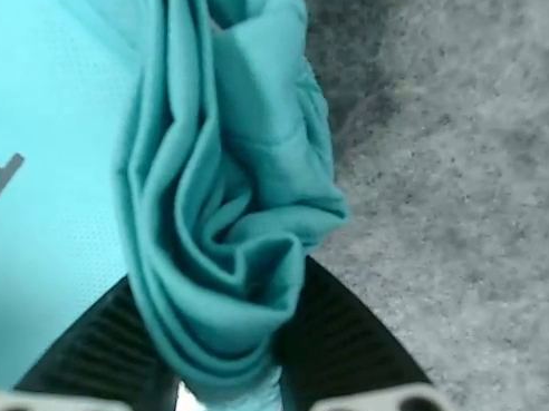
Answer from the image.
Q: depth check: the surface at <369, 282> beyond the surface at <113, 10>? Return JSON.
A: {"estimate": true}
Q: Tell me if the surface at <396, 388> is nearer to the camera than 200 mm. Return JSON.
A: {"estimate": true}
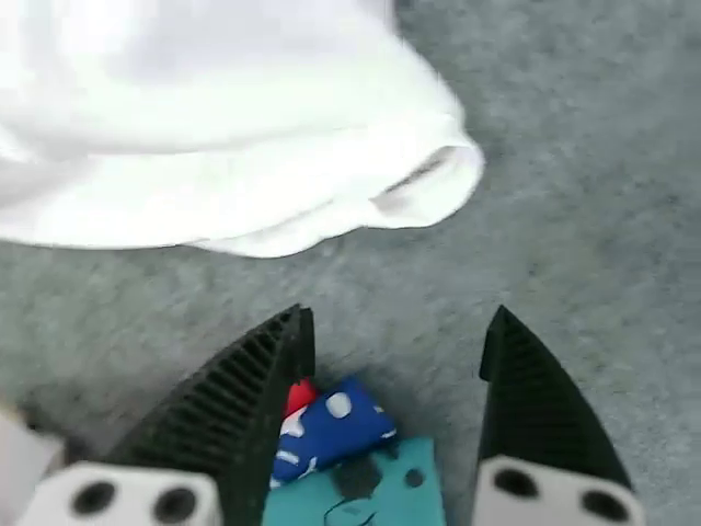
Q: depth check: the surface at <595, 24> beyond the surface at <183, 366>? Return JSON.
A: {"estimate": false}
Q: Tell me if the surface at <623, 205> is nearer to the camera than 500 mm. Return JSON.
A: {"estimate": true}
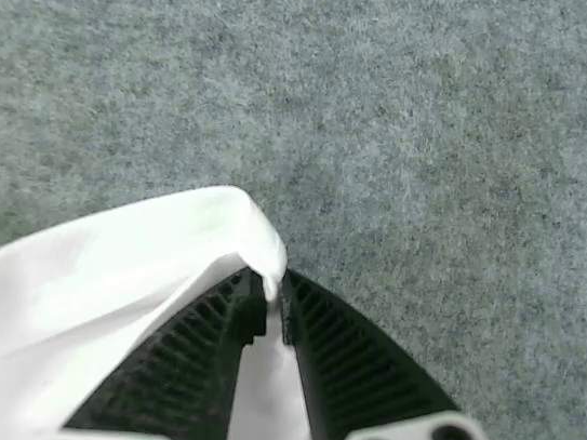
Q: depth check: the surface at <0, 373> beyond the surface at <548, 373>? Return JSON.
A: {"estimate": false}
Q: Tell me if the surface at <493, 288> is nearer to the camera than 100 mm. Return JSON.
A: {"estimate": false}
